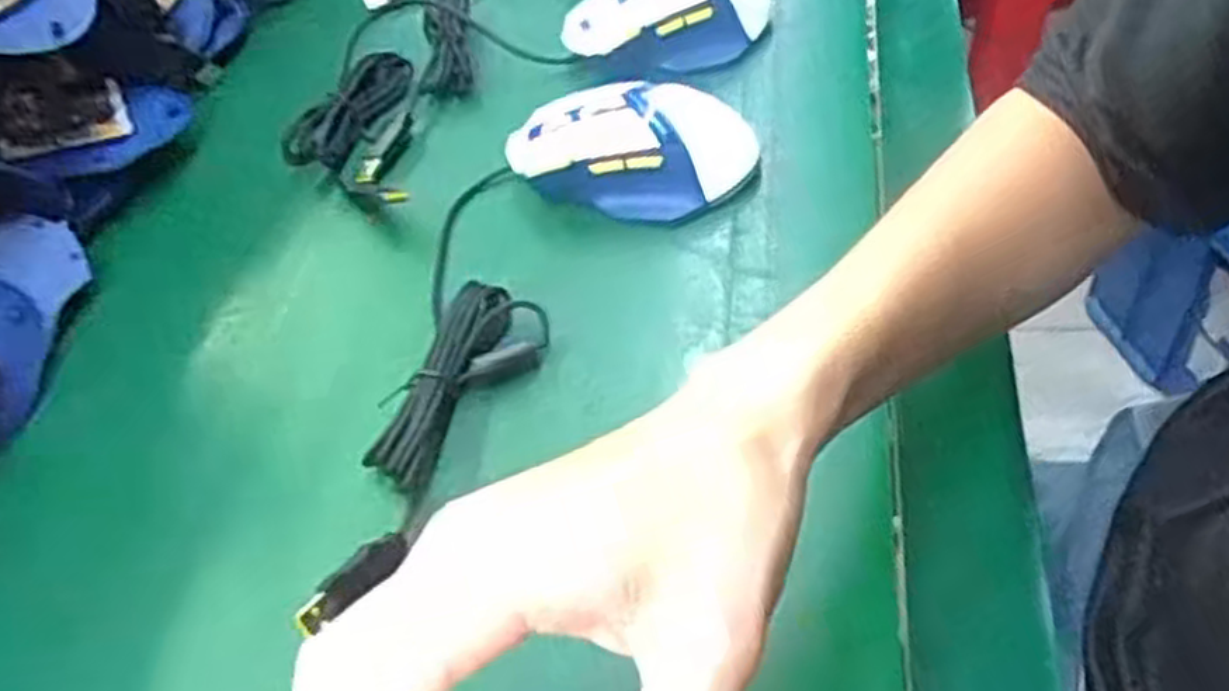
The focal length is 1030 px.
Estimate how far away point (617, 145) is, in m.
0.50
